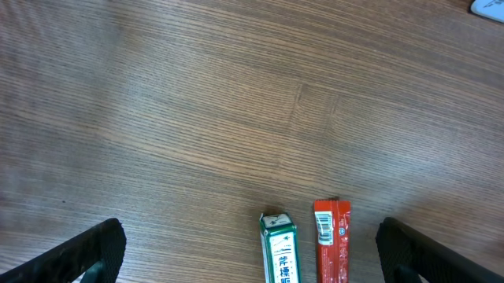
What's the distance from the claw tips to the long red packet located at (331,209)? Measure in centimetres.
I'd put it at 17.3 centimetres.
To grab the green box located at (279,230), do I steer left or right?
I'm going with right.
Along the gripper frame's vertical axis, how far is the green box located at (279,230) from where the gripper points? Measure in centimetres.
Move 9.5 centimetres down.
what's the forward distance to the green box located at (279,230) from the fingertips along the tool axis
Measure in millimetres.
About 95 millimetres.
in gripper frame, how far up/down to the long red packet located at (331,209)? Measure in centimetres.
It's 9.5 centimetres down in the gripper's frame.
